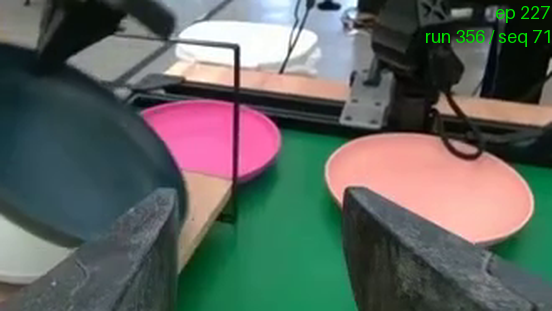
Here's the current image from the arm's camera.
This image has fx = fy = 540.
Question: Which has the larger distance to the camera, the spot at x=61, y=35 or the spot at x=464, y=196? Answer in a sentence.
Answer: The spot at x=464, y=196 lies farther out.

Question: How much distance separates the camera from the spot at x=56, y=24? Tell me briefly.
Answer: Maybe 39.6 centimetres.

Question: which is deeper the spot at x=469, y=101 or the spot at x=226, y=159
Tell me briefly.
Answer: Farther: the spot at x=469, y=101

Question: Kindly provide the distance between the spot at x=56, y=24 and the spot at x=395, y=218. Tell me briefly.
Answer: 37.4 centimetres or so.

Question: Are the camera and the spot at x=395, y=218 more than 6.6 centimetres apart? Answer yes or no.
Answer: Yes

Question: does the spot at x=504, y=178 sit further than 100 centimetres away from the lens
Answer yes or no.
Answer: No

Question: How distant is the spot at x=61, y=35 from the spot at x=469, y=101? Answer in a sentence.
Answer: They're about 57.6 centimetres apart.

